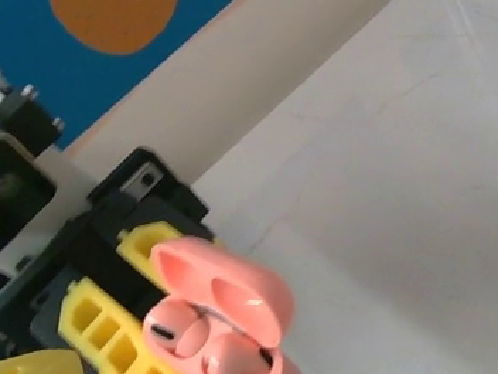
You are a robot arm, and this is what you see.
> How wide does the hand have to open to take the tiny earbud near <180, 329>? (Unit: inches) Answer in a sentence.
To grasp the tiny earbud near <180, 329>, the gripper must open about 0.8 in.
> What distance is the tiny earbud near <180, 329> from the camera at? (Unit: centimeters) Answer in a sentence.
The tiny earbud near <180, 329> is at a depth of 17.5 cm.
